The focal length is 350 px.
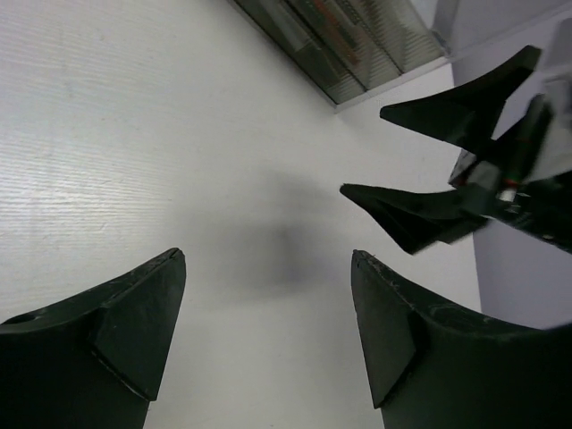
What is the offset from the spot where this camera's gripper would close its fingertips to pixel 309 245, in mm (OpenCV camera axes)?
(42, 17, 280)

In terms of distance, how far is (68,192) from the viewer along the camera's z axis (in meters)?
0.274

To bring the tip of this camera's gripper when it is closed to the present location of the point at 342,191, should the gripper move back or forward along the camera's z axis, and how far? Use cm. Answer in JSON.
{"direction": "forward", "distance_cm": 14.0}

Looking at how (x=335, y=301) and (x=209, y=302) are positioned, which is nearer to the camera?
(x=209, y=302)

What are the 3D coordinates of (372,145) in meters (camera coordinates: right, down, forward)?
(0.142, -0.111, 0.537)

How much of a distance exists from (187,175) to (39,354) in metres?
0.290

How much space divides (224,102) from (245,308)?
0.721 feet

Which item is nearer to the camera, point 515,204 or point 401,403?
point 401,403

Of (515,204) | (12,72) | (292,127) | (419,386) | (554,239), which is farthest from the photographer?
(292,127)

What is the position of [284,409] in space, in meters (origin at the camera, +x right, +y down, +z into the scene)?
(0.006, 0.207, 0.377)

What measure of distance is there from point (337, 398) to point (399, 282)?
0.383m

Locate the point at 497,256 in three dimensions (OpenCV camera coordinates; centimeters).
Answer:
(45.7, 8.2, 72.9)

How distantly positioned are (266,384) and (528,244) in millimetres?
615

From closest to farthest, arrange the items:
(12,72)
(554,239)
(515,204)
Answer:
(515,204) < (554,239) < (12,72)

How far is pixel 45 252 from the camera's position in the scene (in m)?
0.260

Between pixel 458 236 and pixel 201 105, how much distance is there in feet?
0.883

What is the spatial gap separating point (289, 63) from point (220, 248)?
0.254m

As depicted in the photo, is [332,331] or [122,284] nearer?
[122,284]

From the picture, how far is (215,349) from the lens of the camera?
0.336m

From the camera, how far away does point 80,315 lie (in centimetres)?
7.7

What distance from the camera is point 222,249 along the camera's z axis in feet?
1.161

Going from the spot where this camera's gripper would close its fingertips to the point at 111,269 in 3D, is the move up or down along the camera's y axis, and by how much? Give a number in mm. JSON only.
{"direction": "down", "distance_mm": 26}

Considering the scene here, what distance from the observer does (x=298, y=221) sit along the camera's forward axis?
0.423 metres

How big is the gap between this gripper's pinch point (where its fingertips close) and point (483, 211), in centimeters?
12.9

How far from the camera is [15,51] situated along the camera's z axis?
263mm

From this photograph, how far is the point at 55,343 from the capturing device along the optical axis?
2.56 inches

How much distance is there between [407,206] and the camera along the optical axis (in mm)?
240
